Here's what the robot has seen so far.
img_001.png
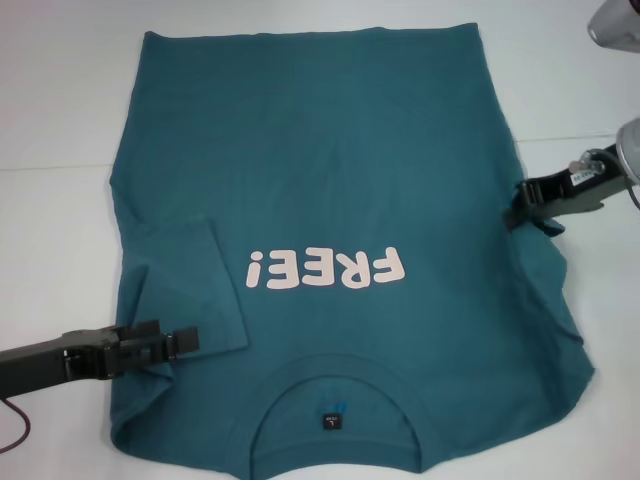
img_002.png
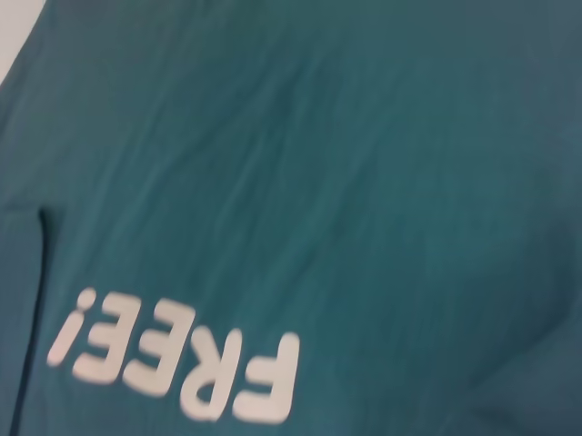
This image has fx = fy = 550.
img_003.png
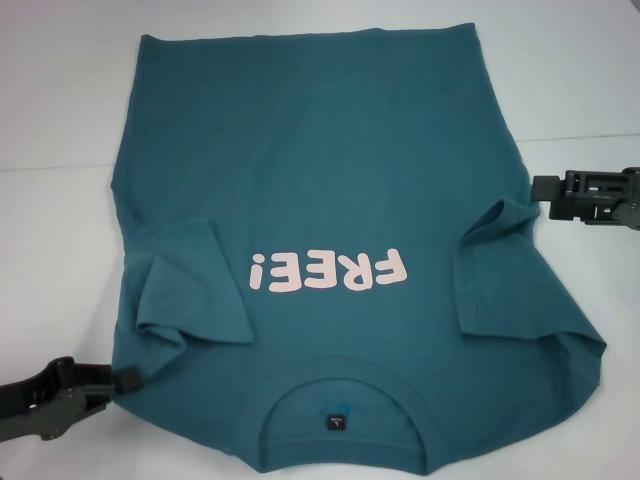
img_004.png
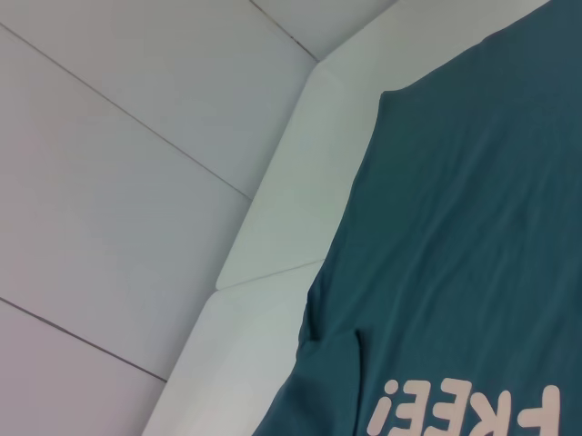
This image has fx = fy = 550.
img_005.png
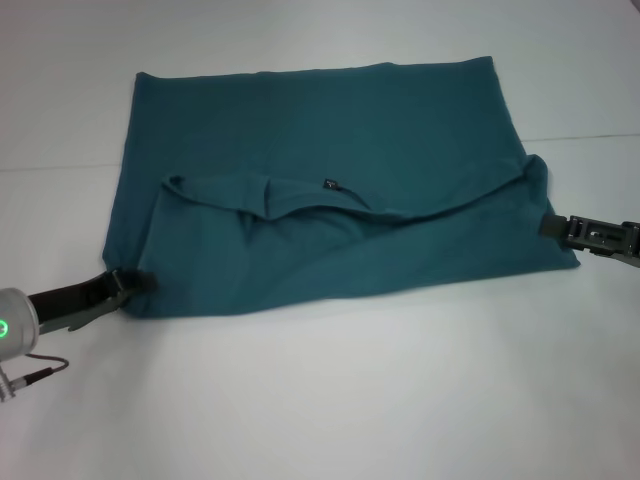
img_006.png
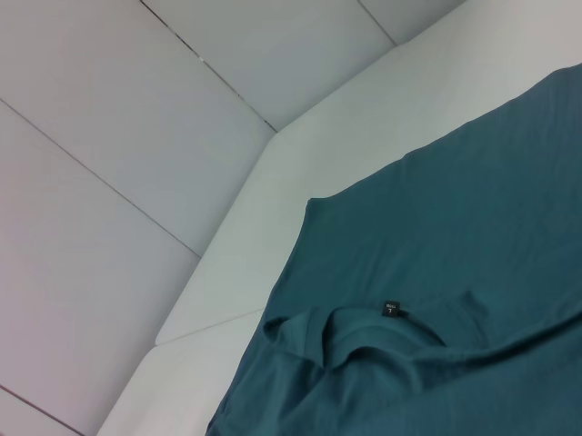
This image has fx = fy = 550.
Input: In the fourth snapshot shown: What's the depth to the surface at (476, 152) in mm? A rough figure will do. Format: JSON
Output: {"estimate_mm": 588}
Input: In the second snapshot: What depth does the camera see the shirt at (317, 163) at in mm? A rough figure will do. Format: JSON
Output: {"estimate_mm": 360}
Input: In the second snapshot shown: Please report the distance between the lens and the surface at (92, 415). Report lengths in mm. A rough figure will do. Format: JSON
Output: {"estimate_mm": 340}
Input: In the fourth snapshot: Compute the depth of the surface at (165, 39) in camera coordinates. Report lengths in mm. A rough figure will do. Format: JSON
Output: {"estimate_mm": 1088}
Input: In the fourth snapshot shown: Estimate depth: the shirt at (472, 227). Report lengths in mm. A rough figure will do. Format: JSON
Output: {"estimate_mm": 526}
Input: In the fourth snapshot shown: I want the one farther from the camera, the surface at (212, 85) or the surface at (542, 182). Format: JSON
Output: {"estimate": "surface at (212, 85)"}
